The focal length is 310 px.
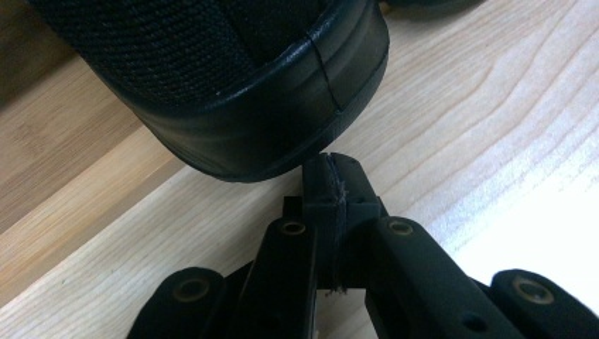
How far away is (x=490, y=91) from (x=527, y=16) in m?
0.034

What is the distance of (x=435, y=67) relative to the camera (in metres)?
0.116

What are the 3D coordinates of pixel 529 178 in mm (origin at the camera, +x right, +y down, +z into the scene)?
(77, 3, 102)

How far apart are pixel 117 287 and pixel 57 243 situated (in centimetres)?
2.8

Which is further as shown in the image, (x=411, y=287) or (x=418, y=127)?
(x=418, y=127)

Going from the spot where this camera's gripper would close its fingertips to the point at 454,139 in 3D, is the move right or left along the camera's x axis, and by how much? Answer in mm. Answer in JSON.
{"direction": "right", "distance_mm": 46}

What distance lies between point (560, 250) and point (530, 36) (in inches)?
3.05

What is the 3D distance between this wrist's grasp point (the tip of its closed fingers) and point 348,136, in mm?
22

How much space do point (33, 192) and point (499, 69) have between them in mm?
190

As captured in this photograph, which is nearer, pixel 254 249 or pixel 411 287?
pixel 411 287

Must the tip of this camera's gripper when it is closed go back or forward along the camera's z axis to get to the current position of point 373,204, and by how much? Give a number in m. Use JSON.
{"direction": "back", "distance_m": 0.038}

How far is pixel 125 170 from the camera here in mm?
118

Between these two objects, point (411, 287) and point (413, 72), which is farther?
point (413, 72)

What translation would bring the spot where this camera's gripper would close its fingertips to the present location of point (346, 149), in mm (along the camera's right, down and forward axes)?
(8, -15, 1)

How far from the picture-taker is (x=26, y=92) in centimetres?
14.0

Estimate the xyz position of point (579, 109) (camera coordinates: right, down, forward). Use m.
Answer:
(0.096, -0.021, 0.104)

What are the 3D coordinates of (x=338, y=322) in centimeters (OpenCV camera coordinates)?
(1.3, 5.0, 10.0)

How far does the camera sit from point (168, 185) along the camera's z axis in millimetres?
123

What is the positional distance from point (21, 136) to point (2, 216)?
3.5cm

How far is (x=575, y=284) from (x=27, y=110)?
0.723 feet

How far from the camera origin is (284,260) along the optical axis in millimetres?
62

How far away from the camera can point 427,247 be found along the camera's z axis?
0.065 metres

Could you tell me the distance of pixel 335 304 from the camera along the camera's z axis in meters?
0.101

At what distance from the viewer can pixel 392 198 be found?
0.108m

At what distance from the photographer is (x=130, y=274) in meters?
0.117
